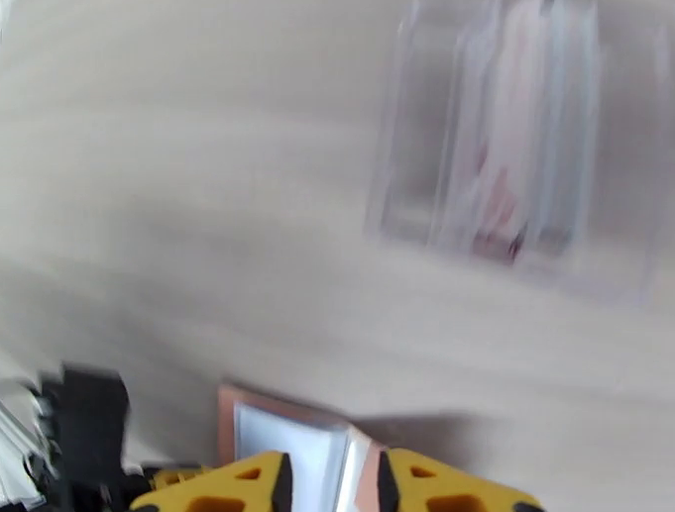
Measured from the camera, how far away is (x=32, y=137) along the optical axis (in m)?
0.299

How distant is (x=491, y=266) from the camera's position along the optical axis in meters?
0.183

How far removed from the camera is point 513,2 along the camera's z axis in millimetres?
164

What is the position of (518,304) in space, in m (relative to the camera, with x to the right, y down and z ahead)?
(0.084, 0.022, 0.180)

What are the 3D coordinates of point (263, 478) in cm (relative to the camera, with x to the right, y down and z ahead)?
(-1.5, 4.5, 7.4)

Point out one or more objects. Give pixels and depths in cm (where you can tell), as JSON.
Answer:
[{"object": "credit cards", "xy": [508, 184], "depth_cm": 12.5}, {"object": "clear plastic pouch", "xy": [632, 254]}]

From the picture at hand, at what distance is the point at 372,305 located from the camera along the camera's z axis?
20.4 centimetres

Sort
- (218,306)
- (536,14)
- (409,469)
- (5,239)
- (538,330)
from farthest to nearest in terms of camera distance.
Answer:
1. (5,239)
2. (218,306)
3. (538,330)
4. (536,14)
5. (409,469)

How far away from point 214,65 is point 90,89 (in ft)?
0.423

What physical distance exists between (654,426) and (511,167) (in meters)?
0.166

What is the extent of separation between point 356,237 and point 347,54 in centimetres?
9.4

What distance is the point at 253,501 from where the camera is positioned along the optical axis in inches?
2.62

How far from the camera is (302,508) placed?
0.215 meters

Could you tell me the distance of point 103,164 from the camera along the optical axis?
0.261 metres

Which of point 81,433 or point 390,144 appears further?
point 390,144

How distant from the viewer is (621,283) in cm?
16.0

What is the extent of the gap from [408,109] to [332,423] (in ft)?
0.552

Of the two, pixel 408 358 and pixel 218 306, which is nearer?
pixel 408 358
